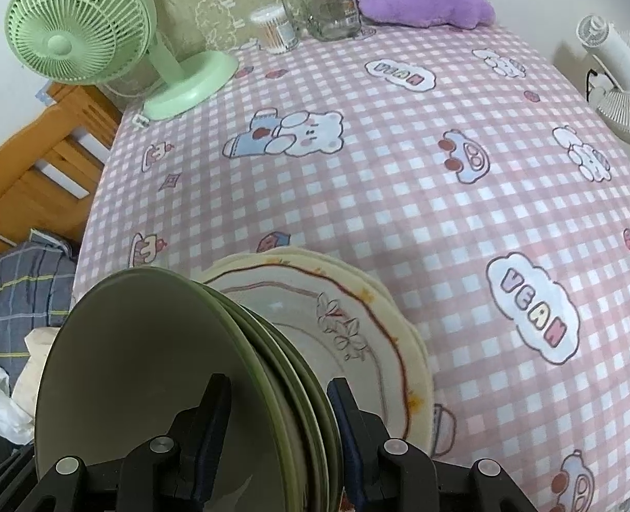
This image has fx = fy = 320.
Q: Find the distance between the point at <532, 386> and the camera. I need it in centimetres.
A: That's 17.2cm.
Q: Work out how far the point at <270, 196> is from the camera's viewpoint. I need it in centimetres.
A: About 29.1cm from the camera.
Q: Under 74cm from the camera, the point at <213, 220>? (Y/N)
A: Y.
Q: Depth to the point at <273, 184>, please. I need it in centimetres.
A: 29.7cm.
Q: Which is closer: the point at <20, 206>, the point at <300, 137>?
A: The point at <300, 137> is closer.
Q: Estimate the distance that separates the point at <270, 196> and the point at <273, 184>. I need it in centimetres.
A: My estimate is 1.4cm.
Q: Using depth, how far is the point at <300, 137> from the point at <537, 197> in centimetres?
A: 23.9cm
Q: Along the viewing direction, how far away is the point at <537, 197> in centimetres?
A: Its depth is about 23.3cm.
